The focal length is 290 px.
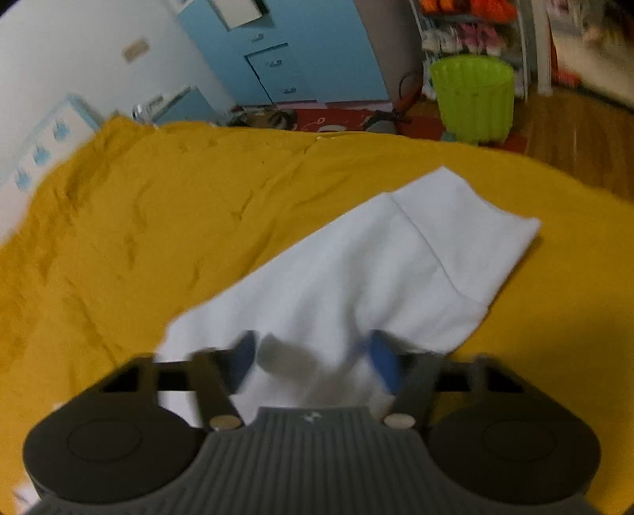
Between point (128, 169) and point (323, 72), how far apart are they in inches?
37.65

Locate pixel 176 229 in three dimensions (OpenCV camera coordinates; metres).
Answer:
(-0.145, -0.041, 0.286)

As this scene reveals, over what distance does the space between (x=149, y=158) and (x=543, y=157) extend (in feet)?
3.768

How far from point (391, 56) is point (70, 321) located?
126.8 centimetres

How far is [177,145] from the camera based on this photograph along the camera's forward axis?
1.583 ft

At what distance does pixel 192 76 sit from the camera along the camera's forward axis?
4.704 feet

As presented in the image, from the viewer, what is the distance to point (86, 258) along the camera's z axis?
393 mm

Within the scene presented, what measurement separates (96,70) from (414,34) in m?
1.626

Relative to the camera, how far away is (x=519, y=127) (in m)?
0.830

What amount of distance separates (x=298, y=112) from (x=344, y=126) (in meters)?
0.383

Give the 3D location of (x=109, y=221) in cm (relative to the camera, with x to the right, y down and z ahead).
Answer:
(-36.2, -8.2, 42.7)

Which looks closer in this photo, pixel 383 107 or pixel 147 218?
pixel 147 218

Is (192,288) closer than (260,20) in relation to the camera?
Yes

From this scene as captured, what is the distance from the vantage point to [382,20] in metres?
0.785

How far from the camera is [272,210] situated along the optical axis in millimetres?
232

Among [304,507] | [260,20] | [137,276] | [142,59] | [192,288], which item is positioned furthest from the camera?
[142,59]

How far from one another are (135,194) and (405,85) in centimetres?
114.2

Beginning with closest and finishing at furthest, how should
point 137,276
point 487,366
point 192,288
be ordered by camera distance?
point 487,366 → point 192,288 → point 137,276

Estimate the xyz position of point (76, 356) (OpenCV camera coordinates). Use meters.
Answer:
(-0.276, 0.103, 0.248)

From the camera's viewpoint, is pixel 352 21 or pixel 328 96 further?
pixel 328 96

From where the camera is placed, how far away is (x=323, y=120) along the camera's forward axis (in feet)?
4.294

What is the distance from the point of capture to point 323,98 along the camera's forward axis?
4.146 feet

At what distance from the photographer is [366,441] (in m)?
0.051
